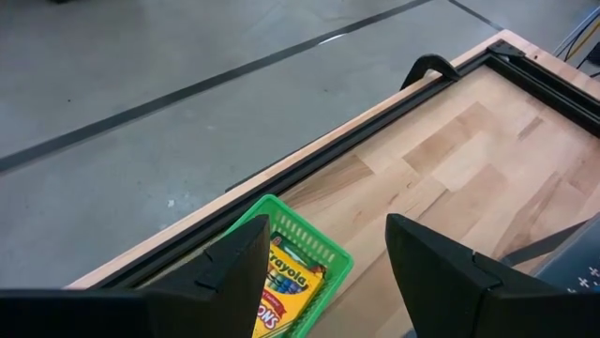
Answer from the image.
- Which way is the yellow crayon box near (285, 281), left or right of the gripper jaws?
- Left, that's it.
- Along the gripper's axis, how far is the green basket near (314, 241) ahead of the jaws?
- Something like 0.168 m.
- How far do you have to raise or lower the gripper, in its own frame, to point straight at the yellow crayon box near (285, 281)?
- Shift 0.144 m down.
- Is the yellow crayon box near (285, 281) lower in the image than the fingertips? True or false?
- True.
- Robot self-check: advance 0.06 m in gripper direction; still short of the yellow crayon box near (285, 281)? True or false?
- true
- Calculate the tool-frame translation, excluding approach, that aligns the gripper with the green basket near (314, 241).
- The gripper should go 0.001 m right and 0.116 m down.
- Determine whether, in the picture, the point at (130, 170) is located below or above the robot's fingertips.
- The point at (130, 170) appears above the robot's fingertips in the picture.
